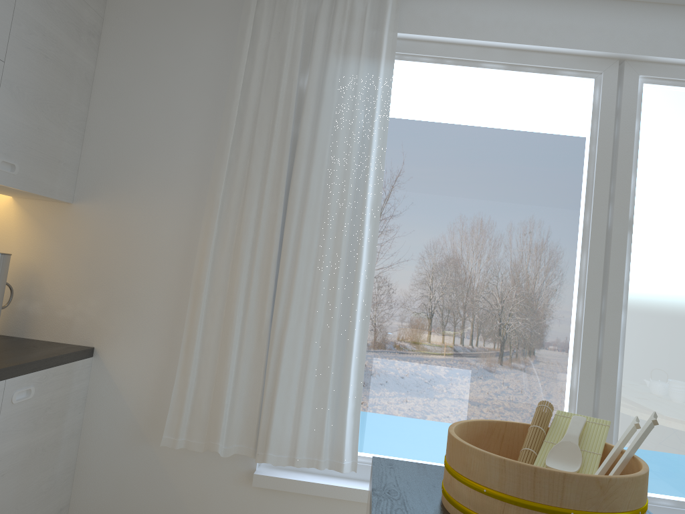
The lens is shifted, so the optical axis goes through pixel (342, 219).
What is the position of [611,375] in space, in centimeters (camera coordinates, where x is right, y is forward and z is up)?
(112, 246, -65)

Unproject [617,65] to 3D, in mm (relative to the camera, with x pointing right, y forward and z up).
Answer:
(1204, 2596, 677)

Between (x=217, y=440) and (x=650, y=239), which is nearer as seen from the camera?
(x=217, y=440)

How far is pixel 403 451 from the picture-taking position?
2.50 metres

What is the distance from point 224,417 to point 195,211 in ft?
2.85

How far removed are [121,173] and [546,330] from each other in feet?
6.45

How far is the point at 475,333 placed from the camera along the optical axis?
2.54 metres

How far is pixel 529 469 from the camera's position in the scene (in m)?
1.01

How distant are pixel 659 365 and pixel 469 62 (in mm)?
1526

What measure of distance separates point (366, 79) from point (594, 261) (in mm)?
1240

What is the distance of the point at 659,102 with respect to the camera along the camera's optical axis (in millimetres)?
2601

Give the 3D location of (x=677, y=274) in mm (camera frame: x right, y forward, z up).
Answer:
(1428, 2520, -232)

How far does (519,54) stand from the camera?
8.61 feet

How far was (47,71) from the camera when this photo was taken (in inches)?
90.7

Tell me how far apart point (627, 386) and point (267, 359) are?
4.94ft

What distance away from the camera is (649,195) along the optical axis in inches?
101

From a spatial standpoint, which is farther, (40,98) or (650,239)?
(650,239)

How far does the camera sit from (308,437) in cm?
233

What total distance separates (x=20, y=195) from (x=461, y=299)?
6.27 feet

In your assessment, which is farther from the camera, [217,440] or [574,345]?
[574,345]

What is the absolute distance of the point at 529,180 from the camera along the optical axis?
2.60 meters
